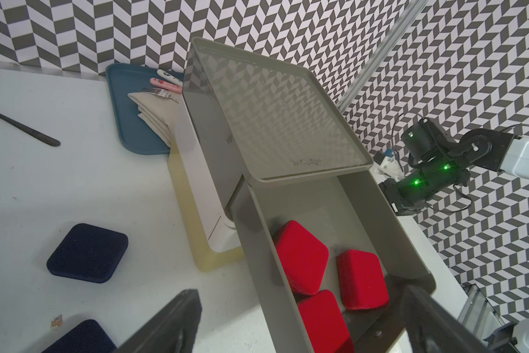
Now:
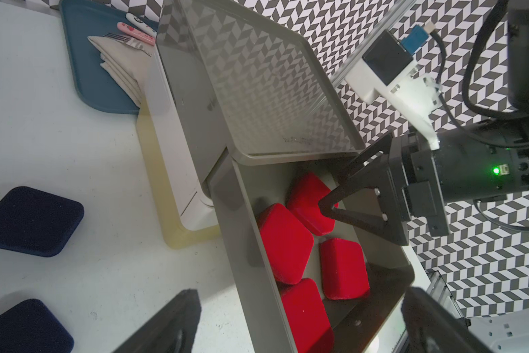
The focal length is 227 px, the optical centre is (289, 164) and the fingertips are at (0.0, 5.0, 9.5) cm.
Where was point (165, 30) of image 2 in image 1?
[189, 78]
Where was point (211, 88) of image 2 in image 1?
[226, 124]
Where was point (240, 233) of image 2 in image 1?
[262, 253]
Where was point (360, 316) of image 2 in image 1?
[381, 327]
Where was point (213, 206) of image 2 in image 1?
[235, 228]
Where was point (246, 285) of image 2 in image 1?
[267, 298]
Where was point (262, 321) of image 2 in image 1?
[282, 328]
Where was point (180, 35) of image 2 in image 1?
[201, 81]
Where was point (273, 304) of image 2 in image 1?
[291, 312]
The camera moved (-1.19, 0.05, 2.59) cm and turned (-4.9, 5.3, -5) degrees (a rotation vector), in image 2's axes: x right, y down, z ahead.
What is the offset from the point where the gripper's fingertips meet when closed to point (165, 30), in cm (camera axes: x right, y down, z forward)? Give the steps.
In image 1: (189, 78)
Lens distortion: small, but non-square pixels can throw off triangulation
Estimated depth ≈ 23.4 cm
Right of the camera ≈ -12.8 cm
Down from the camera ≈ -13.1 cm
From the fingertips = (right, down, depth) - fingertips = (-12.8, -13.1, 23.4) - (0.0, 5.0, 9.5) = (-12.8, -18.1, 13.9) cm
Would the fingertips close on that exact spot? no
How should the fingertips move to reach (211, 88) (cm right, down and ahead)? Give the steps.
In image 1: (226, 124)
Lens distortion: small, but non-square pixels can throw off triangulation
Estimated depth ≈ 18.6 cm
Right of the camera ≈ -6.4 cm
Down from the camera ≈ -5.9 cm
From the fingertips = (right, down, depth) - fingertips = (-6.4, -5.9, 18.6) - (0.0, 5.0, 9.5) = (-6.4, -10.9, 9.1) cm
Would the fingertips close on that exact spot? no
